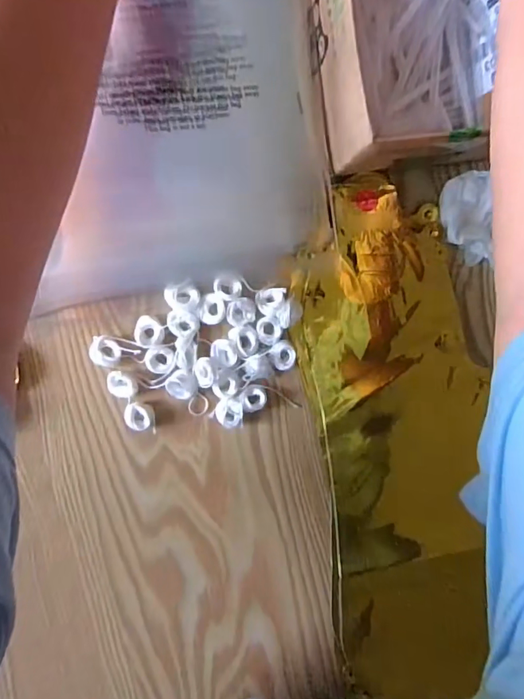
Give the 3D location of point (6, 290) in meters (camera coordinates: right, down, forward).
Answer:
(-0.095, -0.022, 0.168)

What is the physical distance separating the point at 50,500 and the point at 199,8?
351 mm

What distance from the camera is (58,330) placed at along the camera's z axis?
0.314m

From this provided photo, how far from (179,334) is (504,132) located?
0.221m

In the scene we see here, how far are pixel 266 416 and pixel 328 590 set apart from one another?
0.149 meters

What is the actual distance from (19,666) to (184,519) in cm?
15.9

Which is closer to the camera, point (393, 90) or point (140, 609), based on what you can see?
point (393, 90)

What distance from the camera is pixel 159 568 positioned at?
337mm

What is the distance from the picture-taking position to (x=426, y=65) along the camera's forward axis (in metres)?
0.306

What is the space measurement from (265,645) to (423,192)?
1.220 feet

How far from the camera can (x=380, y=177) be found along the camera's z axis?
1.028 ft

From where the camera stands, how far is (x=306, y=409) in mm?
344

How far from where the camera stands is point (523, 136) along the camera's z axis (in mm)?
201

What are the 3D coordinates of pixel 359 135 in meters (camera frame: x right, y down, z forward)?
(0.058, -0.127, 0.269)

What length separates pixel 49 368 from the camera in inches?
12.41

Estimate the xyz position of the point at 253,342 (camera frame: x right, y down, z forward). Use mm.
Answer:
(-6, -5, 325)

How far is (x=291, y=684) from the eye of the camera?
359 mm

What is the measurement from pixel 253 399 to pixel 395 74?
0.242 meters

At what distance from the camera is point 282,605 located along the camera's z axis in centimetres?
35.4
